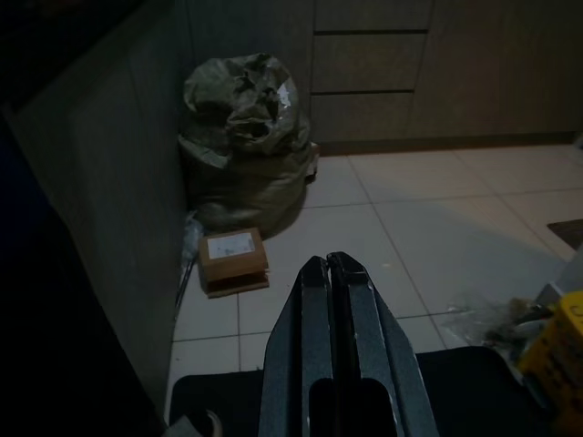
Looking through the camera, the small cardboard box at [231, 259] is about 45 inches away.
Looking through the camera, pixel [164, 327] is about 36 inches away.
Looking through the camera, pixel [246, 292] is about 46 inches away.
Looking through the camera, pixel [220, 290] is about 46 inches away.
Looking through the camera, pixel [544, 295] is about 43 inches away.
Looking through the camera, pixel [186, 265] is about 48 inches away.
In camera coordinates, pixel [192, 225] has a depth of 50 inches.
